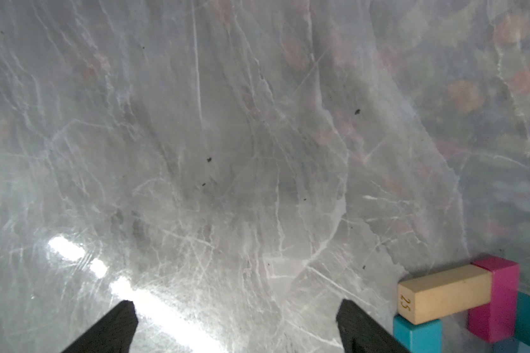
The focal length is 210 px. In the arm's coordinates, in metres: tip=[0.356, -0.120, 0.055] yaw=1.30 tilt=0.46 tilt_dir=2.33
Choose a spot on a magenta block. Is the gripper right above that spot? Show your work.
Magenta block: pixel (494, 299)
Where the gripper would land: (226, 269)
Offset right in the picture ≈ 0.213 m
Offset up in the picture ≈ -0.038 m
Picture right, in the arm's axes = (cos(yaw), sin(yaw)) = (cos(1.30), sin(1.30)) = (0.267, 0.964)
Picture up, in the arm's axes = (-sin(yaw), cos(yaw)) = (-0.964, 0.267)
Move = offset right × picture right + offset up × picture up = 0.213 × (0.267, 0.964) + (-0.038) × (-0.964, 0.267) = (0.094, 0.195) m
New position = tip + move = (0.356, -0.120) + (0.094, 0.195) = (0.450, 0.075) m
Length of the move = √(0.094² + 0.195²) = 0.216 m
Lined up (within 0.02 m)? 0.216 ≥ 0.02, so no
